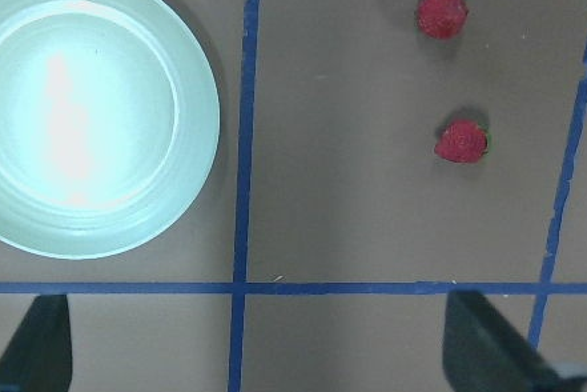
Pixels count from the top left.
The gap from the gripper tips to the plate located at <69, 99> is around 11.5 inches.
